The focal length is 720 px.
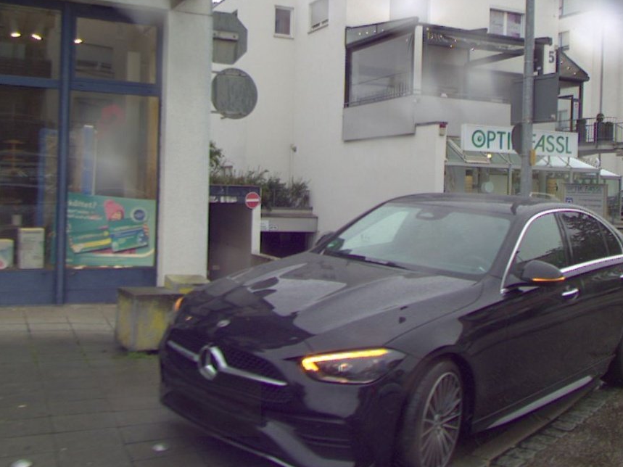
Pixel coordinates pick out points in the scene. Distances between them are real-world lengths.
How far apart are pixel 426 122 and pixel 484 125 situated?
74.0 inches

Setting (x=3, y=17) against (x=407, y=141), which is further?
(x=407, y=141)

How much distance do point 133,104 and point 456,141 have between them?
16887 mm

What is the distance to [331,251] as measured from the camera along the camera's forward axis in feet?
17.1

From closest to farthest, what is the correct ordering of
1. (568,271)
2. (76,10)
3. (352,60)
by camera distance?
(568,271), (76,10), (352,60)

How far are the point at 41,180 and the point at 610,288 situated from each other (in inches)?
212

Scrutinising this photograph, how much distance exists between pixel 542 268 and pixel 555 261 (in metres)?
0.92

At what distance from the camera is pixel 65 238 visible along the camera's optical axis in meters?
7.75

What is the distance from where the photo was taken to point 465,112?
2397 cm

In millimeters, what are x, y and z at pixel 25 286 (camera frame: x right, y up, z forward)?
(-2880, -511, 7278)

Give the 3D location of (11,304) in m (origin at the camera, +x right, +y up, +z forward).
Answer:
(-2.99, -0.67, 7.19)

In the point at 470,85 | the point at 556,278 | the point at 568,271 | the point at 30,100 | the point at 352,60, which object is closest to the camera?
the point at 556,278

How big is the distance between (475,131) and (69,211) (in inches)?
676

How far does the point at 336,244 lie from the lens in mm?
5343

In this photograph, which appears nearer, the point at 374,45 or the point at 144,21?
the point at 144,21

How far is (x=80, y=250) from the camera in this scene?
7.77m

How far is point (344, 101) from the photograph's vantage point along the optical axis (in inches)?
1094

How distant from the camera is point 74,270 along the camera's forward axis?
7.46 meters

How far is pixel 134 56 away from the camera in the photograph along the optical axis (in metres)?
8.06

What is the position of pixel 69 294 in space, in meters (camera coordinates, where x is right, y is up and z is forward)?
(-2.50, -0.59, 7.46)

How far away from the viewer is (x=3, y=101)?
14.4 m

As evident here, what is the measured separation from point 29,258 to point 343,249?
3.71 m

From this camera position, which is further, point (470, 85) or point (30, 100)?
point (470, 85)
